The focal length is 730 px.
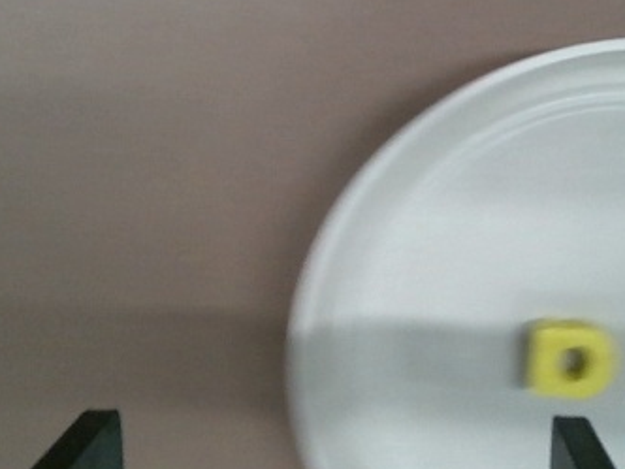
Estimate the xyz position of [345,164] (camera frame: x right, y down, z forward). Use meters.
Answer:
(0.011, -0.022, 0.229)

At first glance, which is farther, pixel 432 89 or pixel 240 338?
pixel 240 338

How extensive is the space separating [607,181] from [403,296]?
7.2 centimetres

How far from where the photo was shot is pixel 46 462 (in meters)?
0.136

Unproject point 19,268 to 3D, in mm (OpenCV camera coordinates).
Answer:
(-97, 11, 257)

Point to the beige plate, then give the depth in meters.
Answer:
[405,279], 0.228 meters

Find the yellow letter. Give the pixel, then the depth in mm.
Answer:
[567, 360], 229 mm

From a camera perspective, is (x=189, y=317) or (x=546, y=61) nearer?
(x=546, y=61)

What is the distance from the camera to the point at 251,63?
224mm

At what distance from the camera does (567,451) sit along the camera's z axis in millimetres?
131

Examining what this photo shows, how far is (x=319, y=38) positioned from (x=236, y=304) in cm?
9.2

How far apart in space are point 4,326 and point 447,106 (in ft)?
0.559

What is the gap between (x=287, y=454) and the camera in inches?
10.37

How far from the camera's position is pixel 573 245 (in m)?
0.221

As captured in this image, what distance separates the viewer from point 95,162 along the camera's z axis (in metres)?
0.241

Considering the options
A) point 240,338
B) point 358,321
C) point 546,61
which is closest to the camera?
point 546,61

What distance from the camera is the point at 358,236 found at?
0.214 meters

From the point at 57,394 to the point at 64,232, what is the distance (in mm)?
60

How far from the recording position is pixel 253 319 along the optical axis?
9.83 inches
